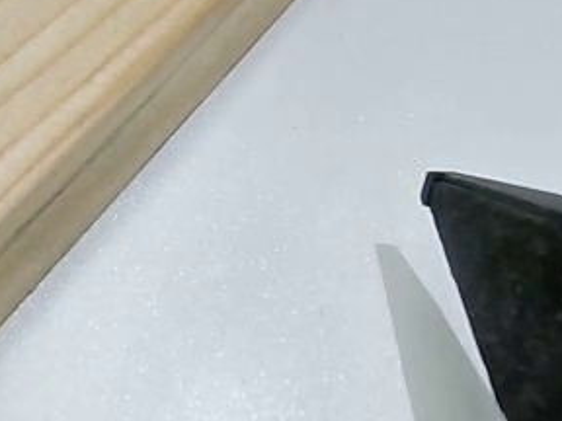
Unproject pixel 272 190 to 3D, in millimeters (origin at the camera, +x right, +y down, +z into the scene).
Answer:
(-2, -4, 121)

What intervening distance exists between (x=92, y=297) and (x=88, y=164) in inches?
0.97

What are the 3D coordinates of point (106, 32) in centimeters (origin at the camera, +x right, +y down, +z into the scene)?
(-3.2, -3.3, 10.3)

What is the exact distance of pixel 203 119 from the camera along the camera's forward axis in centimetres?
12.6

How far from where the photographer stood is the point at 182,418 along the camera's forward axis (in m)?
0.100

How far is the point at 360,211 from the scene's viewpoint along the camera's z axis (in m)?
0.122

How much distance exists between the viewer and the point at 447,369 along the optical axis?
11.3cm

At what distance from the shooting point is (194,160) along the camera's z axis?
0.397 feet

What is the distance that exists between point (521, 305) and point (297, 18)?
85 mm

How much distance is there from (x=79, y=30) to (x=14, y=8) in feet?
0.047

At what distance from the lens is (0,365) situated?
9.8 centimetres

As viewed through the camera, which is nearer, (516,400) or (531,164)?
(516,400)

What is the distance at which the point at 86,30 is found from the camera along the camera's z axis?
103mm

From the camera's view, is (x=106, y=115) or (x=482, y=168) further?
(x=482, y=168)

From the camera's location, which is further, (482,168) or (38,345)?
(482,168)

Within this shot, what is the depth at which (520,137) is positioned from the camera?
0.136 metres

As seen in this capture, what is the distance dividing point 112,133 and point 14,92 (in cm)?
1.9

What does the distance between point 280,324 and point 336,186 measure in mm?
31

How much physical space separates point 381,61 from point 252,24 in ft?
0.100

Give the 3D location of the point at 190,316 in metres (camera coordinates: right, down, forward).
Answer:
(-0.016, 0.019, 0.108)

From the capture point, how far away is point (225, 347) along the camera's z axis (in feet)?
0.350
